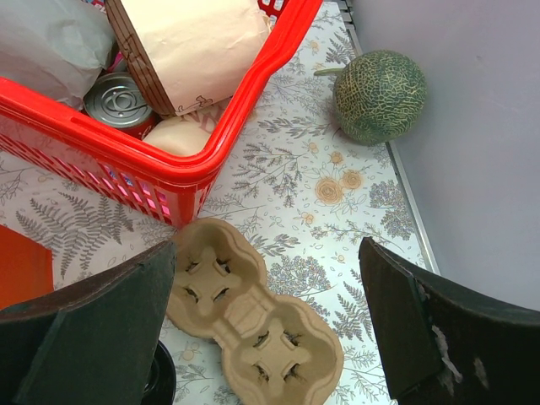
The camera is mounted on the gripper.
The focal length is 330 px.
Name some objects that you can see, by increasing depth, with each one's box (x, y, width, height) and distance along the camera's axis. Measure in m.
- red plastic basket: [0, 0, 322, 227]; 0.180 m
- white plastic bag: [0, 0, 115, 110]; 0.282 m
- orange box: [0, 225, 54, 85]; 0.296 m
- tin can: [84, 73, 73, 67]; 0.328 m
- brown cardboard cup holder: [167, 219, 176, 186]; 0.349 m
- green melon: [332, 50, 95, 96]; 0.396 m

